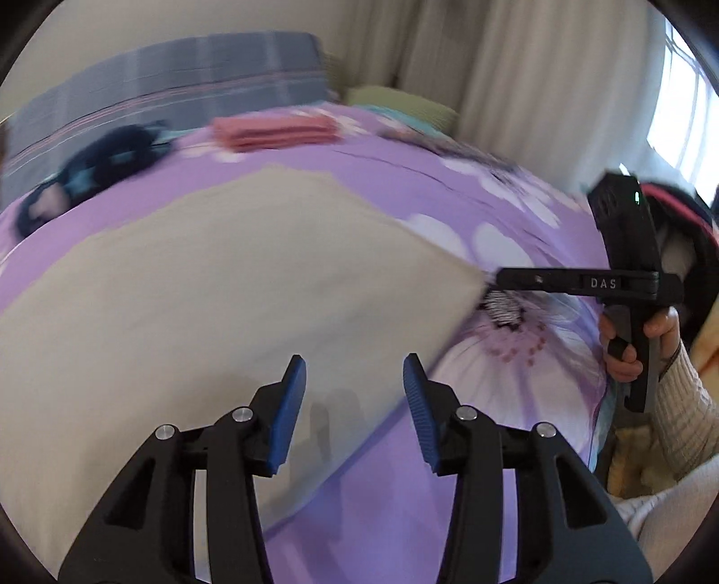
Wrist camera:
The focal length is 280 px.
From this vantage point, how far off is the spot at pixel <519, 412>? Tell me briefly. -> Looks like 5.7 inches.
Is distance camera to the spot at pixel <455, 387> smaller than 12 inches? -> yes
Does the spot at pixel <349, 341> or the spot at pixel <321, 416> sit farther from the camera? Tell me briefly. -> Probably the spot at pixel <349, 341>.
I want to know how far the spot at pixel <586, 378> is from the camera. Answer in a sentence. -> It's roughly 6.6 inches from the lens.
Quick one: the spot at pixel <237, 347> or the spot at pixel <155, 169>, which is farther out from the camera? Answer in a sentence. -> That would be the spot at pixel <155, 169>.
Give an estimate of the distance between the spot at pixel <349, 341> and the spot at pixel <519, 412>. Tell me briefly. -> About 4.8 inches.
